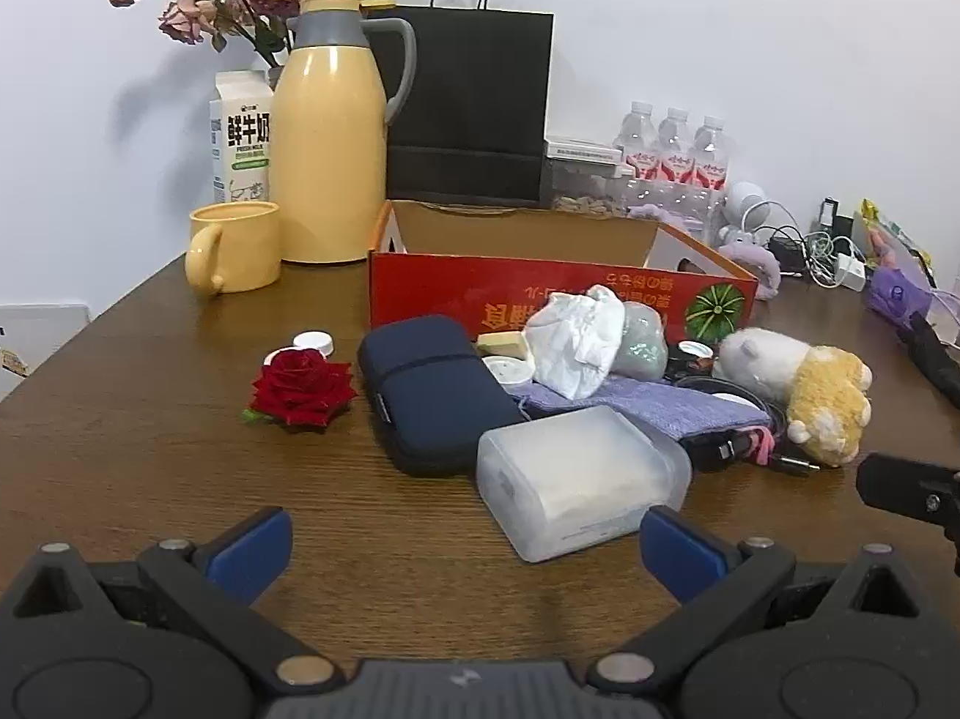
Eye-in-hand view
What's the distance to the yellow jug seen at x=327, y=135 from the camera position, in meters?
0.525 meters from the camera.
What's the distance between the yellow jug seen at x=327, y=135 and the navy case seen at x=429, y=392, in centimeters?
Roughly 37.2 centimeters in a straight line.
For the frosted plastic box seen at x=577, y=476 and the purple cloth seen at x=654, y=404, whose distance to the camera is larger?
The purple cloth is the farther one.
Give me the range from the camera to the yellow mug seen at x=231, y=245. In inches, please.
About 18.7 inches from the camera.
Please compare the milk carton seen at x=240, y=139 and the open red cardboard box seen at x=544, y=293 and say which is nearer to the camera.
Going with the open red cardboard box.
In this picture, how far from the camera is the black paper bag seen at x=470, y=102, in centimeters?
Looks like 65.4 centimeters.
